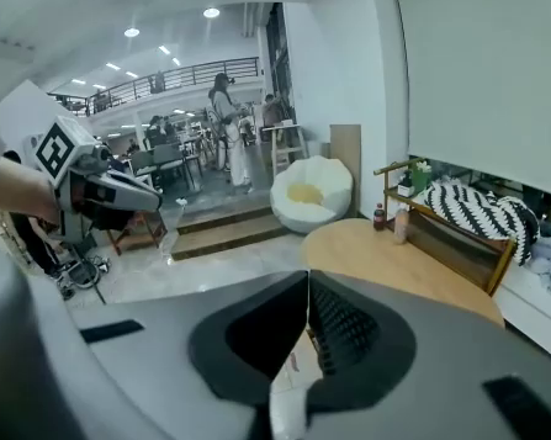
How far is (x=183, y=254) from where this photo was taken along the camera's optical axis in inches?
72.24

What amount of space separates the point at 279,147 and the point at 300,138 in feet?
1.000

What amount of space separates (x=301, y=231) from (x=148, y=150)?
2691 mm

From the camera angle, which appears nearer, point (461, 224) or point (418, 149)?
point (461, 224)

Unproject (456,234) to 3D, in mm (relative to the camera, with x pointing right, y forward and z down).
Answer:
(997, 766, 137)

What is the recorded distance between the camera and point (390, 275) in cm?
69.6

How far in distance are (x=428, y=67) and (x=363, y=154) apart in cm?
90.2

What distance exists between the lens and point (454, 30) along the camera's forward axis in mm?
398

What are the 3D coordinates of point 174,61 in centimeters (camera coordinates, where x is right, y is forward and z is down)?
(-233.9, 294.1, -318.1)

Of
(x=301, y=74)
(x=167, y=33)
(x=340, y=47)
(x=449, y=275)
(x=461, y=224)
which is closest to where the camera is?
(x=461, y=224)

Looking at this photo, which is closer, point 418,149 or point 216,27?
point 418,149

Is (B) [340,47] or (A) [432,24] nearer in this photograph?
(A) [432,24]

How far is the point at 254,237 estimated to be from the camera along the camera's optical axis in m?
1.904

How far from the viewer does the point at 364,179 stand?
5.217 feet

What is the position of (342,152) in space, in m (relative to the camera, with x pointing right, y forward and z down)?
(0.700, 1.804, -0.713)

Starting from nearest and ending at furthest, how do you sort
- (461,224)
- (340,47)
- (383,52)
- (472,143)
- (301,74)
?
(461,224), (472,143), (383,52), (340,47), (301,74)

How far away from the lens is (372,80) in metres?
1.026

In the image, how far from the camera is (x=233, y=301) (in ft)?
0.270

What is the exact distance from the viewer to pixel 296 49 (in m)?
2.219

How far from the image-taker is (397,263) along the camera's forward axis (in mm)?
738

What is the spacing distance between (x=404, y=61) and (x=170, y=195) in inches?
135.92

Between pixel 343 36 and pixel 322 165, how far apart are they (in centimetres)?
135.1

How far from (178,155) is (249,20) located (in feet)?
11.524
